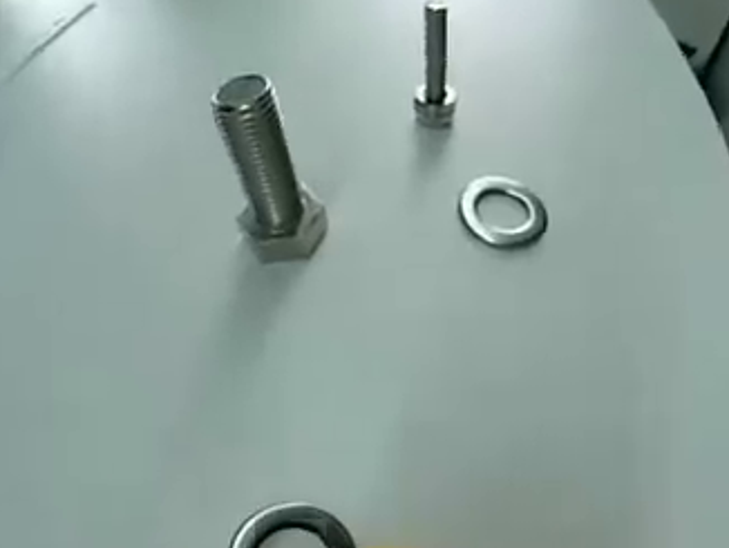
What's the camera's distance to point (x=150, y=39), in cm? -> That's 31 centimeters.
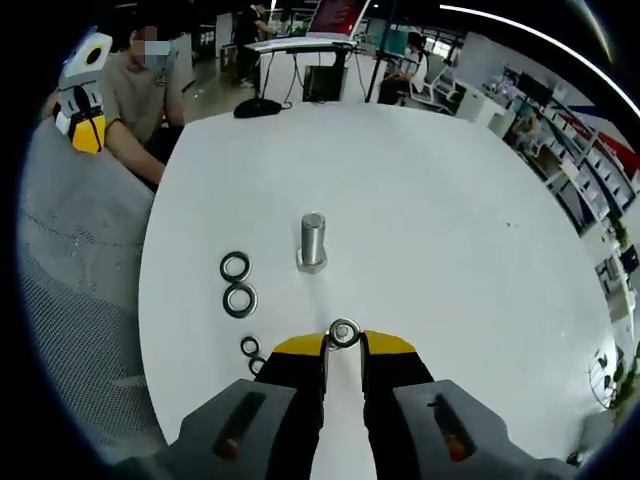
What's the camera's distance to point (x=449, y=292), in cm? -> That's 22 centimeters.
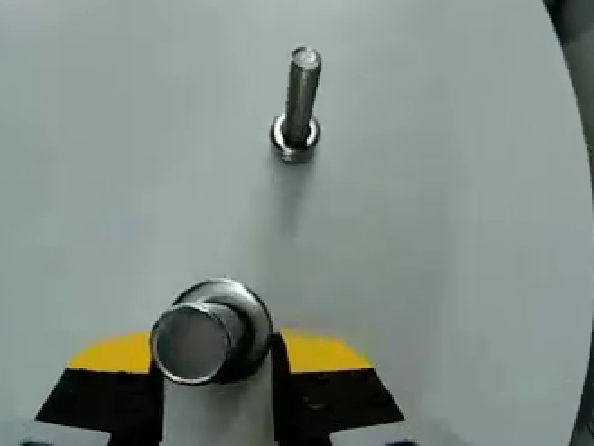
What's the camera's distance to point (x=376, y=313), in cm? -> That's 15 centimeters.
